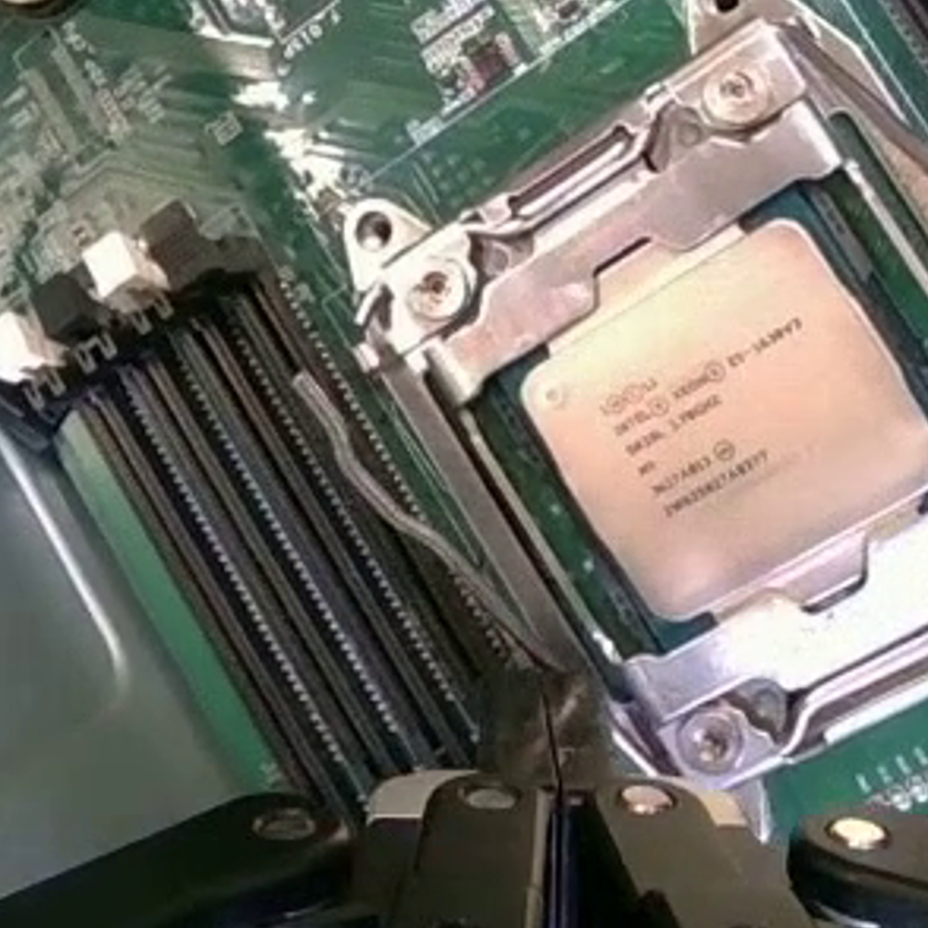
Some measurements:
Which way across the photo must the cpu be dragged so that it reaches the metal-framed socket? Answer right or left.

left

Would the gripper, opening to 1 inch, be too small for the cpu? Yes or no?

Yes.

